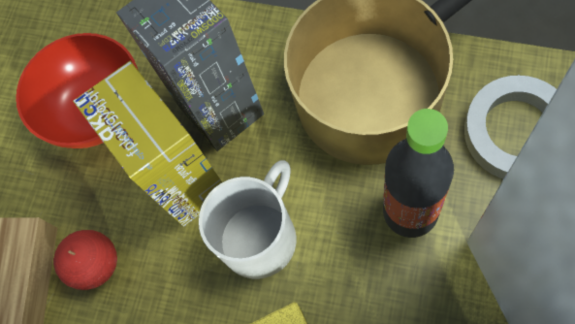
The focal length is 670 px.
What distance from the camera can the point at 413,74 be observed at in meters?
0.752

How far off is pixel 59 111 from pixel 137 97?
22.9 centimetres

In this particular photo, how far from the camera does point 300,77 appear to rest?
0.757 m

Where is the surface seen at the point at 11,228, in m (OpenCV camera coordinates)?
(-0.282, 0.068, 0.704)

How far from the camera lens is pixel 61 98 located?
31.09 inches

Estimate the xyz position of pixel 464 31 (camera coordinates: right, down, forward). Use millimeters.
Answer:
(330, -243, 1218)

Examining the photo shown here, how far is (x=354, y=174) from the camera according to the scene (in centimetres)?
72.5

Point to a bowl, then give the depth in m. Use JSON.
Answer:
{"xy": [65, 82], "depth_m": 0.792}

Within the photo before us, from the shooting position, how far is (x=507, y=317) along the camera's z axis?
2.117 ft

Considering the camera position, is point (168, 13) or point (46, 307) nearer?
point (168, 13)

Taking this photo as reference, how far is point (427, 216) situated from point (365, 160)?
4.64 inches

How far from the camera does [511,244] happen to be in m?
0.535

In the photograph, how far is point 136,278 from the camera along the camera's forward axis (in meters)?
0.715

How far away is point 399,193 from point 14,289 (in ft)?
1.303

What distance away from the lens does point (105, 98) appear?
0.599 m

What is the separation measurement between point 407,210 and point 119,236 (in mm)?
321

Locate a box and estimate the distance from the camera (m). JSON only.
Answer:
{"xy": [194, 56], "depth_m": 0.583}
